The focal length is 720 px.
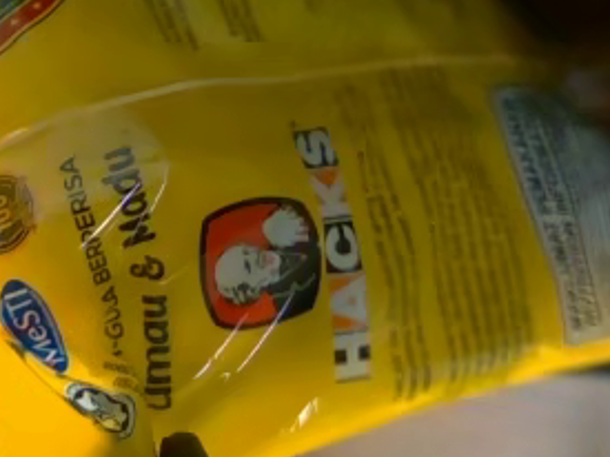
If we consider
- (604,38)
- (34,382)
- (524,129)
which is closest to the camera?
(34,382)

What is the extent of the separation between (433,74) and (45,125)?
7.9 centimetres

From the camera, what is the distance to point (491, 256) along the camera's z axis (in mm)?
143

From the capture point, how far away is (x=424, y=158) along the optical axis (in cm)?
14.1

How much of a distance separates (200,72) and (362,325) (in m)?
0.051

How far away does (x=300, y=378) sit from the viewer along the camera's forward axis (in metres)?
0.119

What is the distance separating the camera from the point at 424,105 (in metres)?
0.146

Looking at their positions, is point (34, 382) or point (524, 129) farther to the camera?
point (524, 129)

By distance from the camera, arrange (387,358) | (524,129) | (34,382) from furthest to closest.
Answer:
(524,129) → (387,358) → (34,382)

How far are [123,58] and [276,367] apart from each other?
0.057m

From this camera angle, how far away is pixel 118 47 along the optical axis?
0.388 feet

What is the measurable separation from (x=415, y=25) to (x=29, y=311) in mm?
98

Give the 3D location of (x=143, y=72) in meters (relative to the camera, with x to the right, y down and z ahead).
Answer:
(-0.027, -0.026, 0.118)

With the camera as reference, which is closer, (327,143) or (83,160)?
(83,160)

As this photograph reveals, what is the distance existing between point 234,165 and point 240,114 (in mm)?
10

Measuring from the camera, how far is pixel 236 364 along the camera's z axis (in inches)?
4.45

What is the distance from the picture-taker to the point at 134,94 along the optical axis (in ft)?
0.381

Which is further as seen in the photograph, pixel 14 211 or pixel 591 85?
pixel 591 85

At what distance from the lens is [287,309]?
119 millimetres

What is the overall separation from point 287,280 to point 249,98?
1.27 inches

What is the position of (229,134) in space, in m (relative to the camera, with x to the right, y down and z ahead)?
(-0.013, -0.016, 0.121)

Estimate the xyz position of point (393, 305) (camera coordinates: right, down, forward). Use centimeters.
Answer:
(1.4, 1.3, 13.0)

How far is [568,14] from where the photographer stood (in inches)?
7.30
